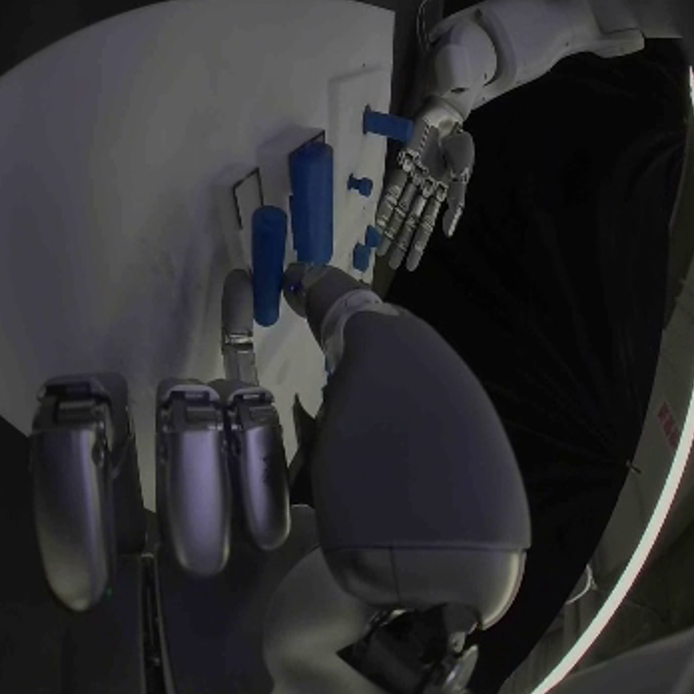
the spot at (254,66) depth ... 10.3 centimetres
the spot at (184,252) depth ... 10.6 centimetres
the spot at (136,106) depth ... 6.1 centimetres
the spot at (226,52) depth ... 8.6 centimetres
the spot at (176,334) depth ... 11.8 centimetres
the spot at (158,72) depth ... 6.3 centimetres
